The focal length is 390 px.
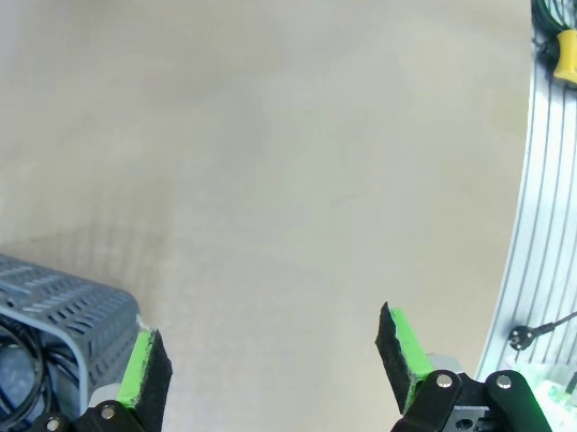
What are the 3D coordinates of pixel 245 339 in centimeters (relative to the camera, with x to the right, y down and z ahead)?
(-3.6, 10.2, 31.1)

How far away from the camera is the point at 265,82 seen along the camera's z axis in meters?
0.30

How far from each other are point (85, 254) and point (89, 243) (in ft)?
0.04

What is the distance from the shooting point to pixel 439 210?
311mm

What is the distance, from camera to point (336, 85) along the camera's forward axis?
30.3cm

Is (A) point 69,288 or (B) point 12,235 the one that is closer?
(A) point 69,288

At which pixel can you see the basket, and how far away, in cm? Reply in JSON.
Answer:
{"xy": [64, 296], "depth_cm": 24.1}

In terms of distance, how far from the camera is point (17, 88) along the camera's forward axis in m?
0.29

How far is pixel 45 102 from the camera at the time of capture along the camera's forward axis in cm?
29.4

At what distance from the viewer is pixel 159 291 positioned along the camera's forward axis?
0.31m

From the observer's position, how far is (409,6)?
0.30 meters

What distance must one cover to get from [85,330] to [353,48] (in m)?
0.29

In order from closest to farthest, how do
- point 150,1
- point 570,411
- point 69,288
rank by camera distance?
point 69,288, point 150,1, point 570,411

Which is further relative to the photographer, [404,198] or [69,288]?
[404,198]

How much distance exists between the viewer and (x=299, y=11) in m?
0.30

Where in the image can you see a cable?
[33,361]

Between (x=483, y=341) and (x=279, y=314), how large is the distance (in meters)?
0.19

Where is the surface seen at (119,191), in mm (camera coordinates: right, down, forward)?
(-139, -21, 301)

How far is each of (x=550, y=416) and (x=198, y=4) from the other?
645 millimetres
